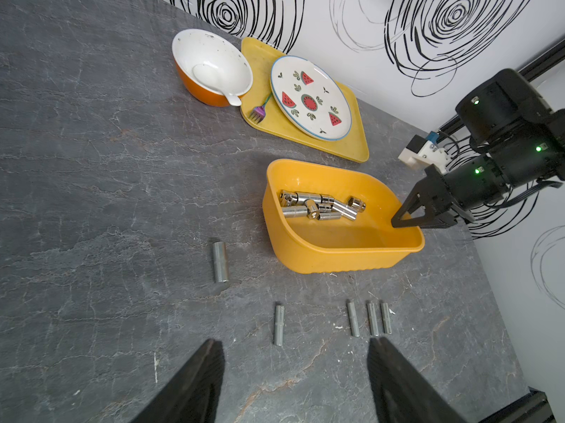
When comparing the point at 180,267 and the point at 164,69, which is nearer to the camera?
the point at 180,267

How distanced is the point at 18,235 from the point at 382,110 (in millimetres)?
763

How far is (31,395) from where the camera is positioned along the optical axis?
20.4 cm

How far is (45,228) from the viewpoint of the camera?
0.816 feet

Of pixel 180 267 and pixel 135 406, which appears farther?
pixel 180 267

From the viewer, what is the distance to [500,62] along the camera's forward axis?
2.043 feet

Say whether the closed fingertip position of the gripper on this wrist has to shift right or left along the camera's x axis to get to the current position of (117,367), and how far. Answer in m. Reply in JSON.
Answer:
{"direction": "left", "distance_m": 0.161}

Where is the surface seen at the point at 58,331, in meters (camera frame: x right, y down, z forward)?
(-0.203, 0.102, 0.224)

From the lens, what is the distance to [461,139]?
0.771m

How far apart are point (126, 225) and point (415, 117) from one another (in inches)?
32.67

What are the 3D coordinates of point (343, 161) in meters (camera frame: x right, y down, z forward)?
(0.135, -0.102, 0.511)

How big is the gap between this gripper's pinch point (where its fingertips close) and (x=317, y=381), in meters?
0.271

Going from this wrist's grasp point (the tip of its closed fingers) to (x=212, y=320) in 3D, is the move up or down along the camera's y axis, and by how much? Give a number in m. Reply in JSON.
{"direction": "down", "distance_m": 0.069}

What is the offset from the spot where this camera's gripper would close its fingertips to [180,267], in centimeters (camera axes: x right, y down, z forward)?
(-12.6, 1.1, 19.6)

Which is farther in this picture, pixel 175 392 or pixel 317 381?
pixel 317 381

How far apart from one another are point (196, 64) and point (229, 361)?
0.411m

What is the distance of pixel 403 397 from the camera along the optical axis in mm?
63

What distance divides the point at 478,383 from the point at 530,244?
38.2 centimetres

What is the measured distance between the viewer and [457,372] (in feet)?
1.411

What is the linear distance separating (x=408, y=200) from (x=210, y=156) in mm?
317

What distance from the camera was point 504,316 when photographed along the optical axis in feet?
1.962

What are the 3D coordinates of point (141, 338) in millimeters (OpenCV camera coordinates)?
(-144, 122, 248)

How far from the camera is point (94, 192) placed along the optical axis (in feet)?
0.917

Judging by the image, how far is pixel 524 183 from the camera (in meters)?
0.275

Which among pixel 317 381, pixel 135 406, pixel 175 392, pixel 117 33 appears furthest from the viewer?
pixel 117 33

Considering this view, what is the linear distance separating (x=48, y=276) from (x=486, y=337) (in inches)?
30.40

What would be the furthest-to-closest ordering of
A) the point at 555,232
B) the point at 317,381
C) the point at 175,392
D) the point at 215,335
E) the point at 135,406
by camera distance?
the point at 555,232 > the point at 317,381 > the point at 215,335 > the point at 135,406 > the point at 175,392
